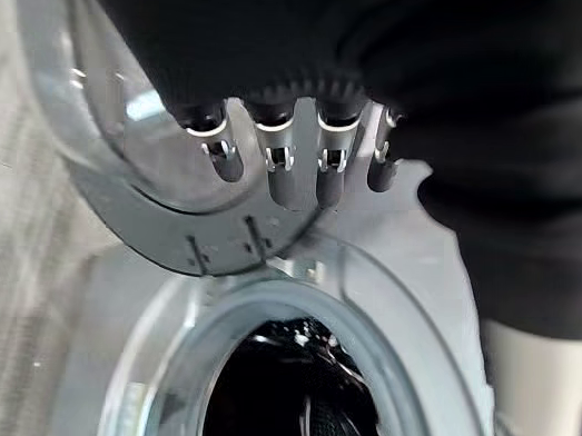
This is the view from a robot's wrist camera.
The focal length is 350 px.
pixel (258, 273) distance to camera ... 38.2 cm
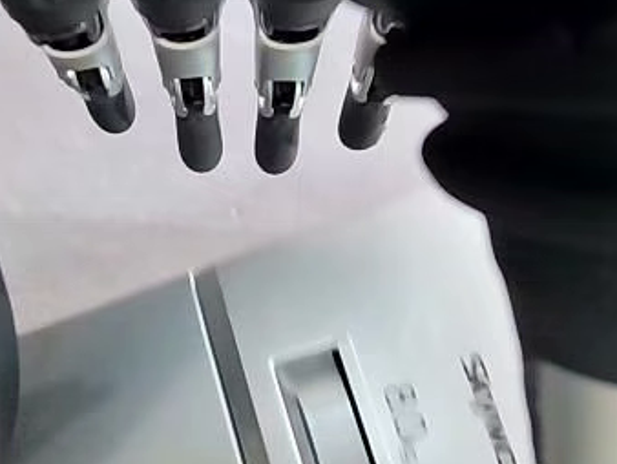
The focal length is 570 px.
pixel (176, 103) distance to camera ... 16.0 cm
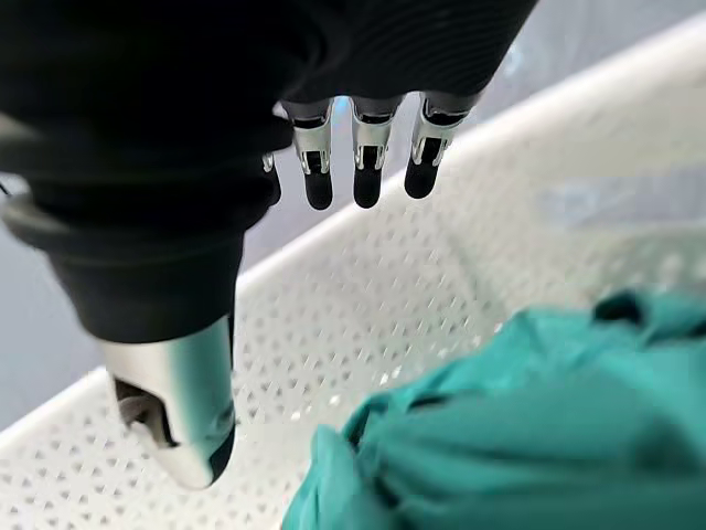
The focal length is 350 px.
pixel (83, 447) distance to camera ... 18.6 cm
